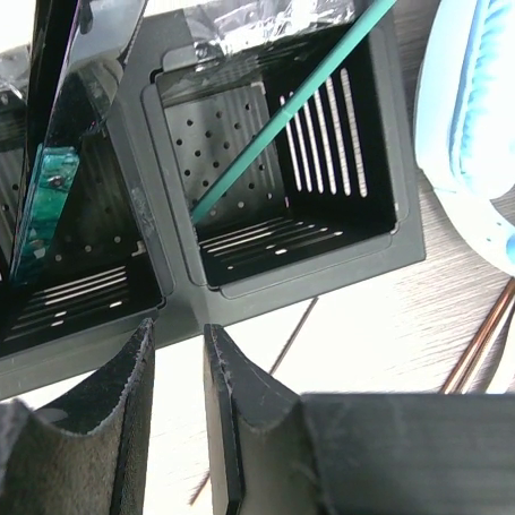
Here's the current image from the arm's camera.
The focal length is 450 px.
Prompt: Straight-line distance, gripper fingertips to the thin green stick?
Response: 0.089 metres.

